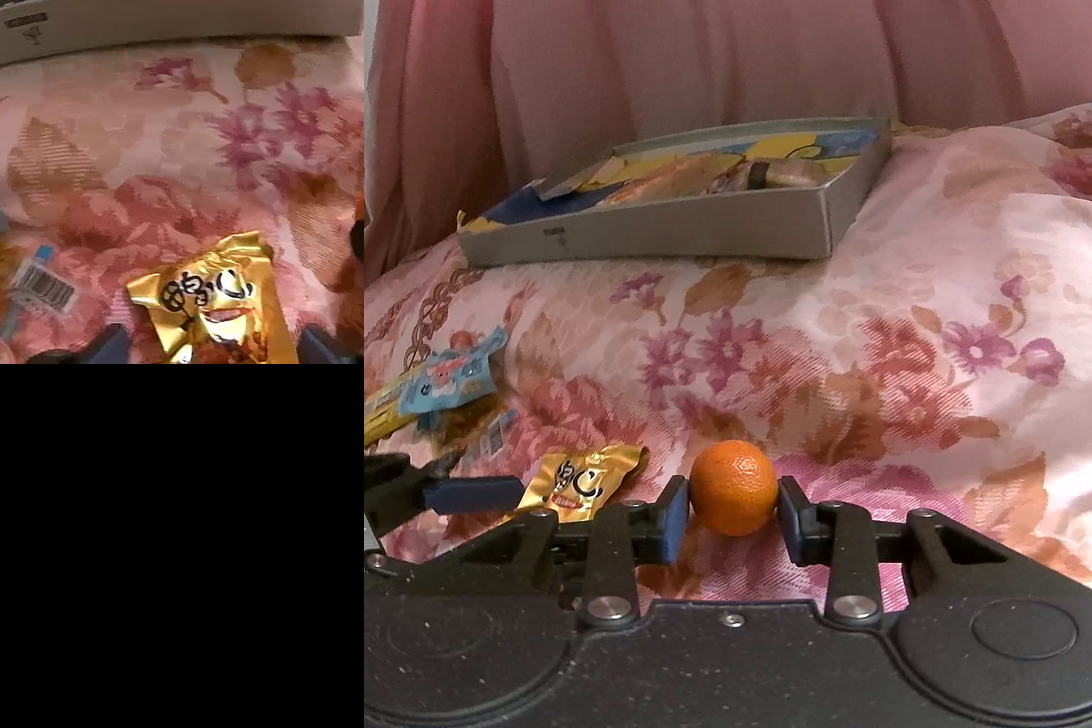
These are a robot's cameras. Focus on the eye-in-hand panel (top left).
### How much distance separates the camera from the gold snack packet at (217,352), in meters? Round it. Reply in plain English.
From where the picture was taken, the gold snack packet at (217,352) is about 0.14 meters away.

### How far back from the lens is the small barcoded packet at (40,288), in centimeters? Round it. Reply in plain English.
Along the camera's viewing axis, the small barcoded packet at (40,288) is 16 centimeters out.

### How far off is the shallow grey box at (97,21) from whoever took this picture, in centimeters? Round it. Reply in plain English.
The camera sees the shallow grey box at (97,21) at a depth of 21 centimeters.

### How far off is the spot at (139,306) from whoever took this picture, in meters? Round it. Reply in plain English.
The spot at (139,306) sits 0.16 meters from the camera.

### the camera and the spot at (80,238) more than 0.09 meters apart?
Yep.

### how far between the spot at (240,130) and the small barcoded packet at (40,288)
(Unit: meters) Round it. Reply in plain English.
The Euclidean distance from the spot at (240,130) to the small barcoded packet at (40,288) measures 0.11 meters.

